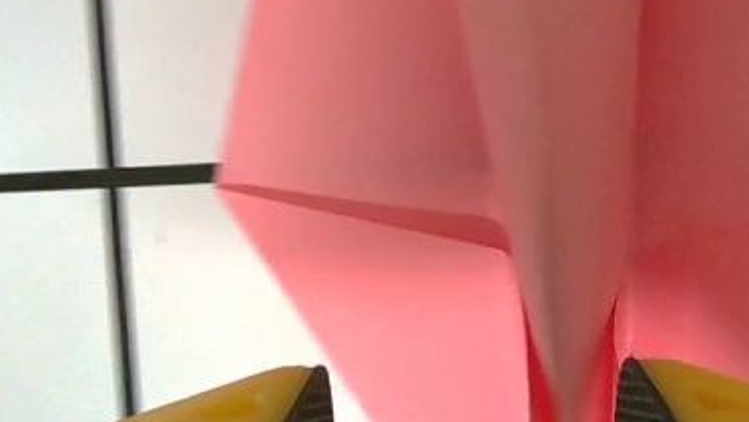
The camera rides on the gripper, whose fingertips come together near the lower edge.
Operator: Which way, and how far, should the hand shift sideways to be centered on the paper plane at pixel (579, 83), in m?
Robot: Right by 0.018 metres.
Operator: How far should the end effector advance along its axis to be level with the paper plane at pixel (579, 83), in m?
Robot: 0.053 metres.
